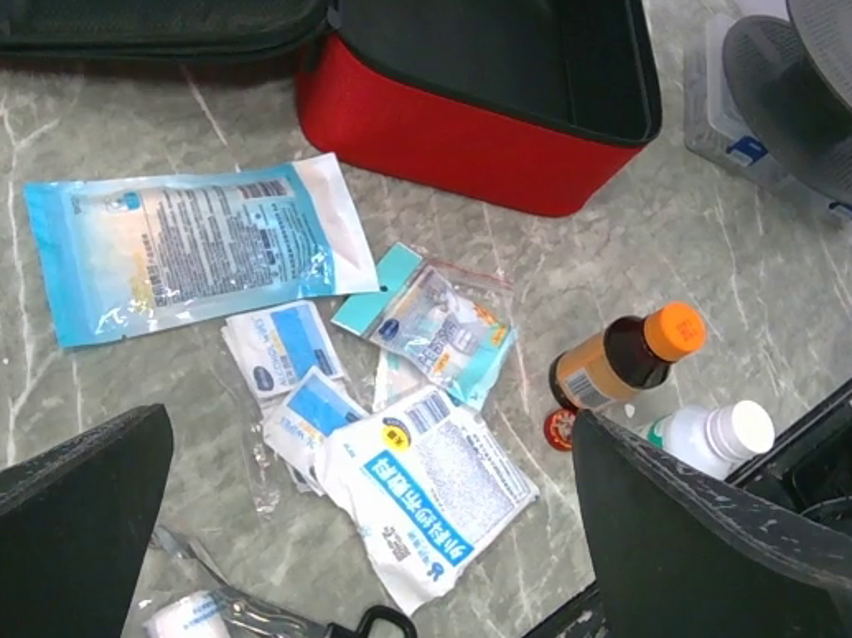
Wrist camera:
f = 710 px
Operator: how much to nudge the hand left or right for the small white bottle
In centimeters, please.
Robot: 17.7 cm to the right.
